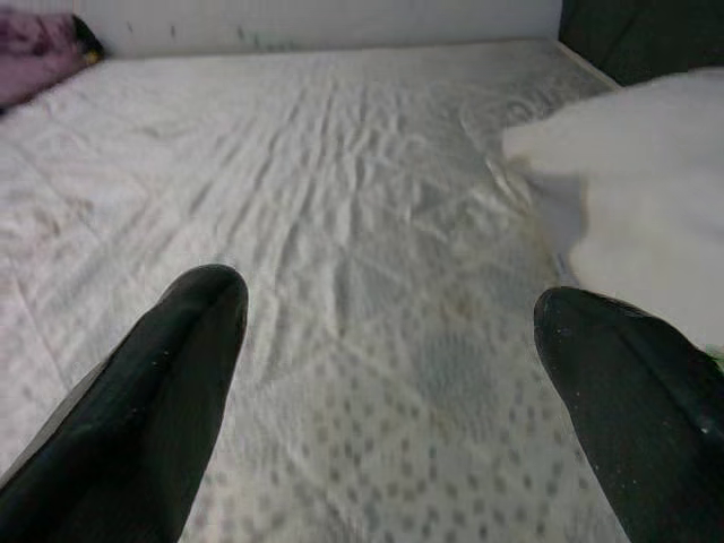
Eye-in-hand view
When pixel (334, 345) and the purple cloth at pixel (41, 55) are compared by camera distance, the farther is the purple cloth at pixel (41, 55).
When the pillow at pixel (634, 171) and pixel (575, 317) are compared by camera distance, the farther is the pillow at pixel (634, 171).
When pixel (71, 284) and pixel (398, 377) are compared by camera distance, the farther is pixel (71, 284).
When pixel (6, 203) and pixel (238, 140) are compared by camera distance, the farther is pixel (238, 140).
